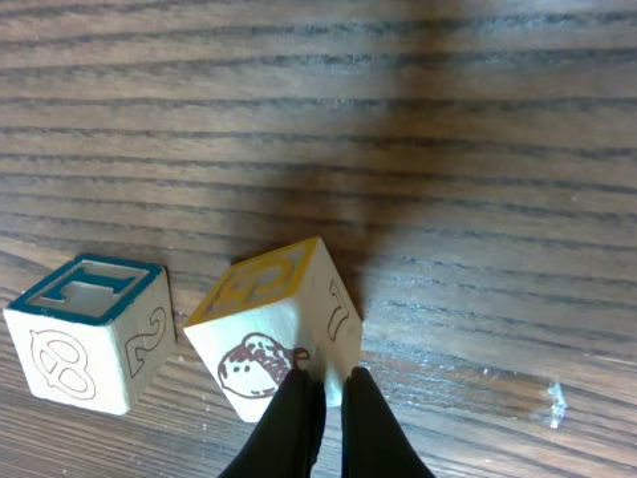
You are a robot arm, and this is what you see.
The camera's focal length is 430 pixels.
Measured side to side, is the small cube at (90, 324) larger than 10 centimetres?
No

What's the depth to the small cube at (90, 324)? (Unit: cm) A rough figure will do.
10 centimetres

